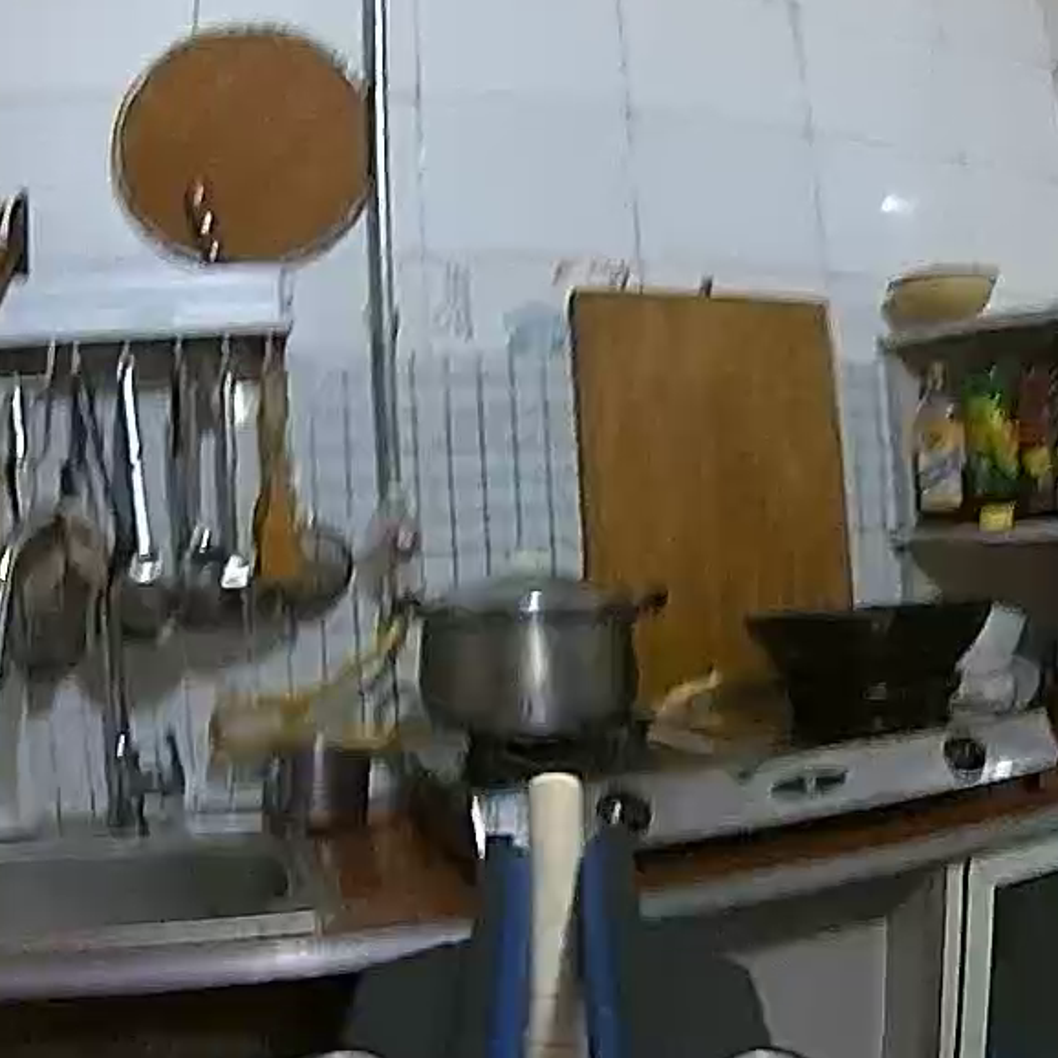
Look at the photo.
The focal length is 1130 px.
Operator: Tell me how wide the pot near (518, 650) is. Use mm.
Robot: I'd say 230 millimeters.
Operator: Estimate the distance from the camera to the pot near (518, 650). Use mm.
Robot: About 1182 millimeters.
